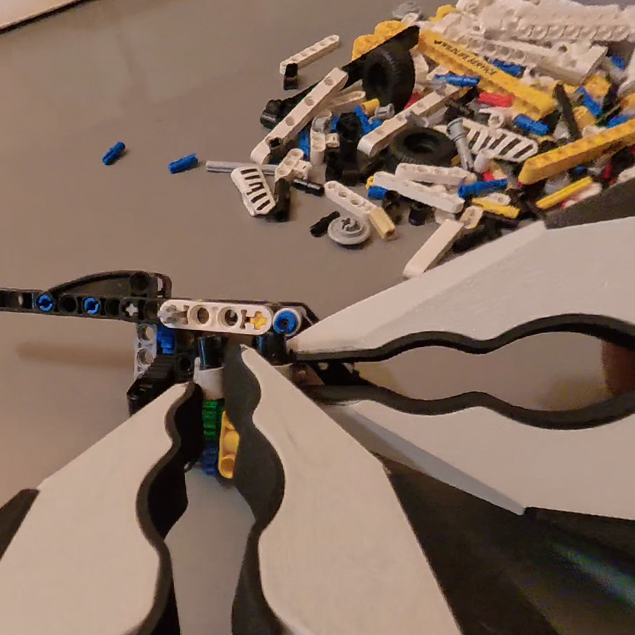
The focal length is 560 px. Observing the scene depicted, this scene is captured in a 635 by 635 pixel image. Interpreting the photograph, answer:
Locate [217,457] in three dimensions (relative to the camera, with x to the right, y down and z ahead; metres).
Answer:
(-0.031, 0.045, 0.166)

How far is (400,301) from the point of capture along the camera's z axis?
0.138m

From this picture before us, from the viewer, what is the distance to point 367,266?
26.6 cm

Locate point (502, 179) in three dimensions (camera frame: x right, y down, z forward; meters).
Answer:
(0.079, -0.057, 0.298)

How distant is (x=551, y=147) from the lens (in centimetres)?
31.4

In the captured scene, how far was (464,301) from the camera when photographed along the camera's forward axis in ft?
0.436

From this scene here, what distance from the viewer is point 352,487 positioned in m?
0.094

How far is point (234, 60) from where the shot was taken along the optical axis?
38.8cm

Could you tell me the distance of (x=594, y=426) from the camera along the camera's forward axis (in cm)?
12.8

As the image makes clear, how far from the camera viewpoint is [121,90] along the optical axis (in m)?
0.363

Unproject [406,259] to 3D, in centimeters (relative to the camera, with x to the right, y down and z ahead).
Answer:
(3.5, -2.1, 27.0)

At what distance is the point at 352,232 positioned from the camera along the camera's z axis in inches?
10.82
